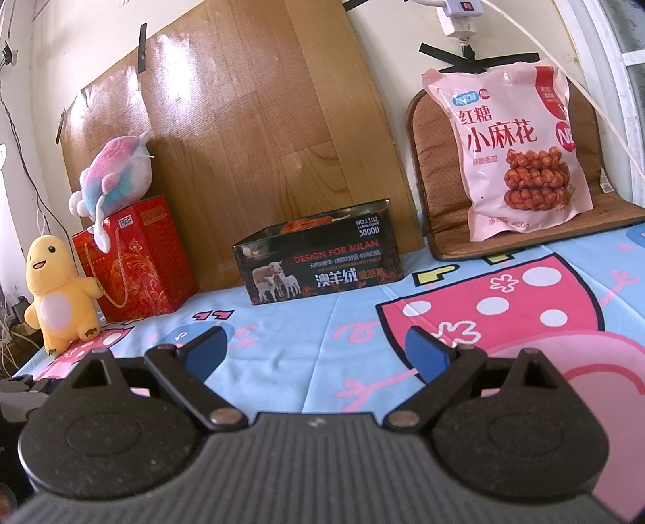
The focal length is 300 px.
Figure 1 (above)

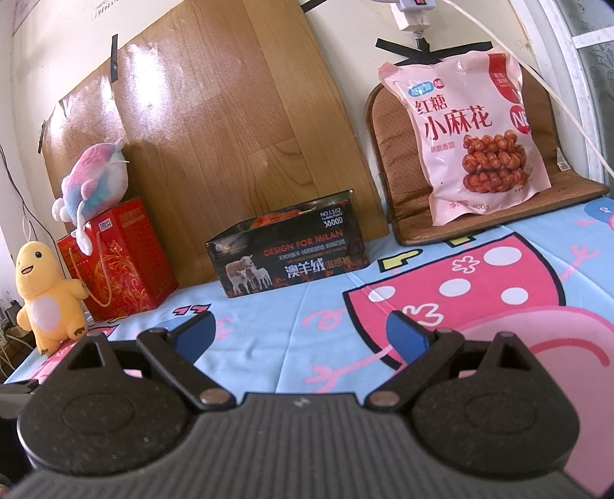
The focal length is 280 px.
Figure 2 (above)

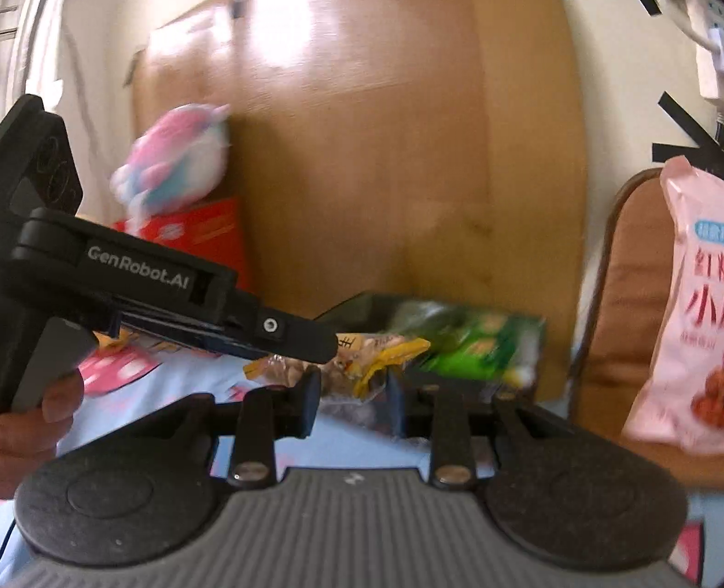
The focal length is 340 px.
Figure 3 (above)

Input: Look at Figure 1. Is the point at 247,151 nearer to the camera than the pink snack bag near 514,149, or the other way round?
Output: the pink snack bag near 514,149
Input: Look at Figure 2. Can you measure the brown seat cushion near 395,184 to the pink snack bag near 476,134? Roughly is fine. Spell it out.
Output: sixteen centimetres
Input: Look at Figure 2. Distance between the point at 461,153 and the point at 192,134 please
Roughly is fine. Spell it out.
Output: forty-two centimetres
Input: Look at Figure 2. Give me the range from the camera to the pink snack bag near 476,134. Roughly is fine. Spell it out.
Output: twenty-eight centimetres
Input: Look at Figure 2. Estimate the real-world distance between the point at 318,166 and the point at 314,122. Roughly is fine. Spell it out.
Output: seven centimetres
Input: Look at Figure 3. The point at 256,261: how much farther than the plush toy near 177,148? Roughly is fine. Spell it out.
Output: fourteen centimetres
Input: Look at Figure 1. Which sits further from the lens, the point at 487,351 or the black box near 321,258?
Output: the black box near 321,258
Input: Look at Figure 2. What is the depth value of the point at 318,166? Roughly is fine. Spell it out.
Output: forty-four centimetres
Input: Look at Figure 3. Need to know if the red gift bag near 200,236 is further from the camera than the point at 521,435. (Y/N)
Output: Y
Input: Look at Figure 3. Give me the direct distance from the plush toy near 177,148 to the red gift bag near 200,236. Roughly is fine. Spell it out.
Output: eleven centimetres
